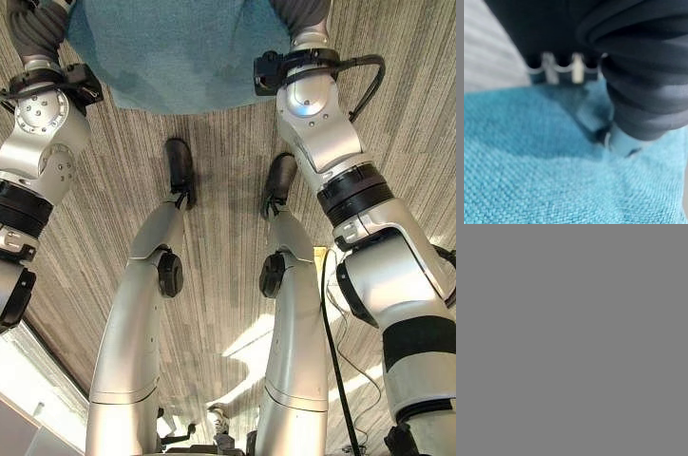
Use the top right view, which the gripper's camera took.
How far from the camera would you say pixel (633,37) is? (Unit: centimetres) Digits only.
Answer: 6.1
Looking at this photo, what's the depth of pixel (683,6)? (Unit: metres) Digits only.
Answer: 0.046
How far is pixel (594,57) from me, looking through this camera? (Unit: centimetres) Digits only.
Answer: 11.3
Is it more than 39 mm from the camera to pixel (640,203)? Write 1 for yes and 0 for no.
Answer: 1
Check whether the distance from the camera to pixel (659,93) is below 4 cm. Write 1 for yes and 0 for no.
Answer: 0
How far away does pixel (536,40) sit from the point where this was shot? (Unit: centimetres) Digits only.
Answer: 9.4
